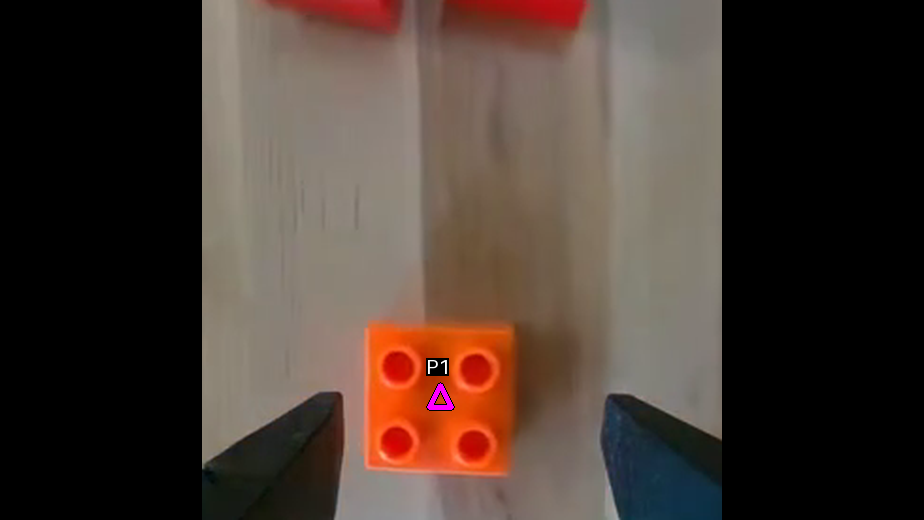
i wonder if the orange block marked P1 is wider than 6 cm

no

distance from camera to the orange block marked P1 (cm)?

12.9

